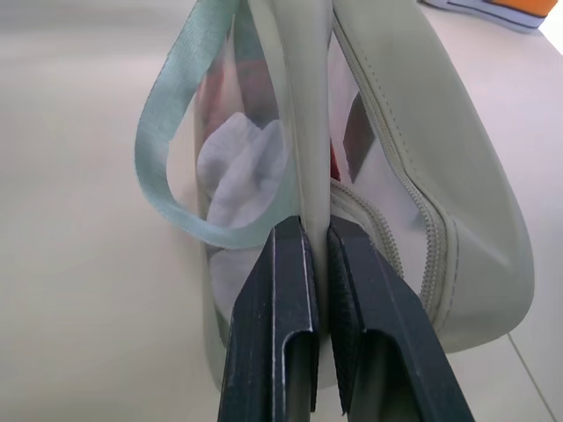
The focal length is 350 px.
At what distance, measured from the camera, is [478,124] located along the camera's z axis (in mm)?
116

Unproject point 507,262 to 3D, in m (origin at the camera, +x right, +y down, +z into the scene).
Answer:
(0.064, 0.014, 0.095)

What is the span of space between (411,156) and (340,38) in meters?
0.05

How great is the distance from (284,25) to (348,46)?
0.096 feet

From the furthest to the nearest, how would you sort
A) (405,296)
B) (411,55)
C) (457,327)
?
1. (411,55)
2. (457,327)
3. (405,296)

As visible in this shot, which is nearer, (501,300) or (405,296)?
(405,296)

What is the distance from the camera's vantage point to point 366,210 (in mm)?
95

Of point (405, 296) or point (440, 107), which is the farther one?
point (440, 107)

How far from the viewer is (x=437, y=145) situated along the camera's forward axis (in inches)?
4.39

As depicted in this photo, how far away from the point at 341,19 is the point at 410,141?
0.05 meters

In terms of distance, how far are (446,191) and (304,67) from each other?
5.6cm

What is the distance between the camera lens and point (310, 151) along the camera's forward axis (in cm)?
9.0

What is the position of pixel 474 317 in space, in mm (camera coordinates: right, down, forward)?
(52, 28, 90)

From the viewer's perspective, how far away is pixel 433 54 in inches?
4.87

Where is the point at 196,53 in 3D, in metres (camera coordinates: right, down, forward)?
(-0.033, -0.065, 0.142)

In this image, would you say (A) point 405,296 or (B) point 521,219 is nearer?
(A) point 405,296

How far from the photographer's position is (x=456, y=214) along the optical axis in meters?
0.10

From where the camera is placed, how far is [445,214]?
3.78 inches

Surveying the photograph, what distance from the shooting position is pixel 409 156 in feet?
0.36

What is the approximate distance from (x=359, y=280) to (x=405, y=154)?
5.9 cm

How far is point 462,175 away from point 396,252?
0.04m

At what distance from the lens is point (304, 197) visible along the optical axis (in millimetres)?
87

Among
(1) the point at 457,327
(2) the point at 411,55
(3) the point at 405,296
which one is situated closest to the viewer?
(3) the point at 405,296
